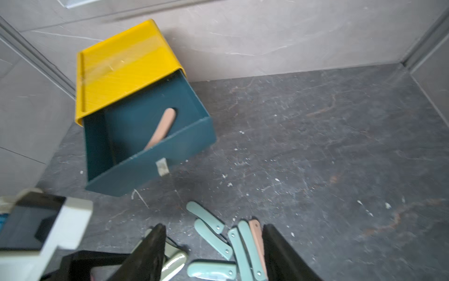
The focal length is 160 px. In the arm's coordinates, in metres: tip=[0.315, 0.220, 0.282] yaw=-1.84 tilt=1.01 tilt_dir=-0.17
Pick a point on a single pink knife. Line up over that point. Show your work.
Single pink knife: pixel (161, 127)
Where the gripper would land: (238, 239)
Gap right in the picture ≈ -0.118 m
Gap up in the picture ≈ 0.159 m
Picture right, in the arm's axes = (cos(yaw), sin(yaw)) = (cos(-1.84), sin(-1.84)) = (-0.266, -0.964)
Picture up, in the arm's axes = (-sin(yaw), cos(yaw)) = (0.964, -0.266)
Move = gap right × picture right + gap up × picture up = -0.118 × (-0.266, -0.964) + 0.159 × (0.964, -0.266) = (0.185, 0.071) m
Target = tip + move = (0.315, 0.220) + (0.185, 0.071) = (0.500, 0.291) m
Length of the move = √(0.185² + 0.071²) = 0.198 m
Lined up to begin with (within 0.02 m)? 0.198 ≥ 0.02, so no
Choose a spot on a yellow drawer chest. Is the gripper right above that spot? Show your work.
Yellow drawer chest: pixel (122, 66)
Where the gripper would land: (238, 239)
Gap right in the picture ≈ -0.185 m
Gap up in the picture ≈ 0.254 m
Picture right, in the arm's axes = (cos(yaw), sin(yaw)) = (cos(-1.84), sin(-1.84)) = (-0.266, -0.964)
Picture up, in the arm's axes = (-sin(yaw), cos(yaw)) = (0.964, -0.266)
Move = gap right × picture right + gap up × picture up = -0.185 × (-0.266, -0.964) + 0.254 × (0.964, -0.266) = (0.294, 0.111) m
Target = tip + move = (0.315, 0.220) + (0.294, 0.111) = (0.609, 0.331) m
Length of the move = √(0.294² + 0.111²) = 0.314 m
Lined up (within 0.02 m)? 0.314 ≥ 0.02, so no
